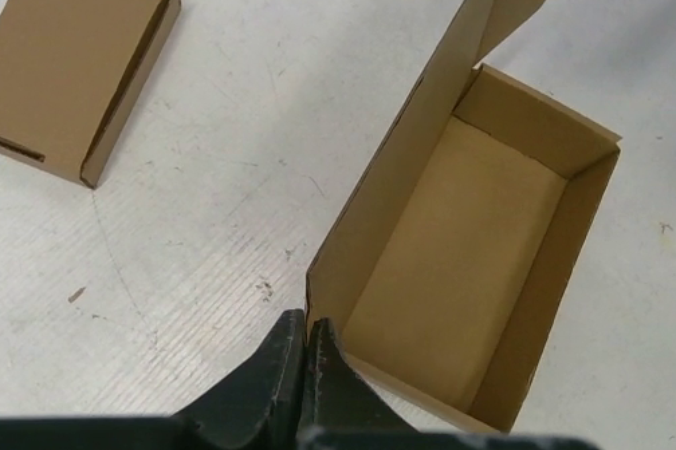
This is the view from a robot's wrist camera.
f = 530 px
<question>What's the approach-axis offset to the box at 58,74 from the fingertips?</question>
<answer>187 millimeters.</answer>
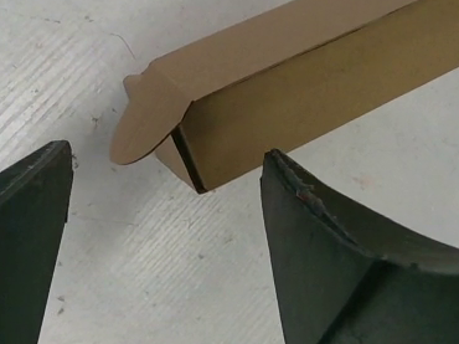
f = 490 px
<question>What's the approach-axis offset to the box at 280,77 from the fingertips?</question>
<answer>54 millimeters.</answer>
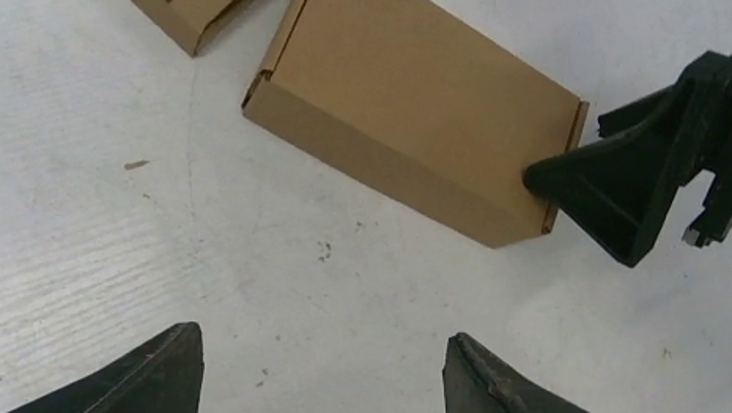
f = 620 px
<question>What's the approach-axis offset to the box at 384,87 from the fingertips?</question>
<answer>201 millimeters.</answer>
